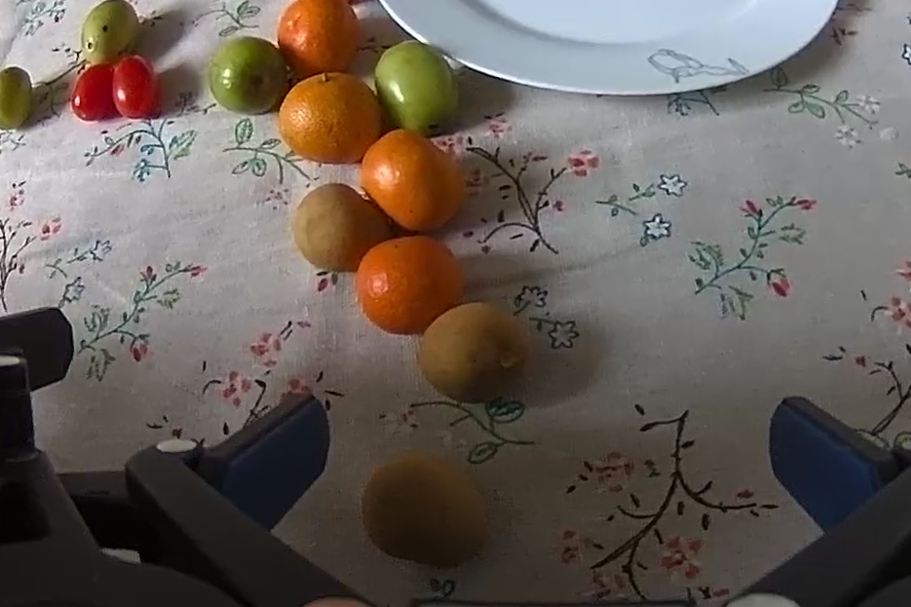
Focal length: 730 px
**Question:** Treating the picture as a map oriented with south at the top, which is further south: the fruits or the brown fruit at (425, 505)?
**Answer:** The fruits

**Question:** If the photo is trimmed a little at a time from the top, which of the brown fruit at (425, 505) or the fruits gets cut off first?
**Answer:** The fruits

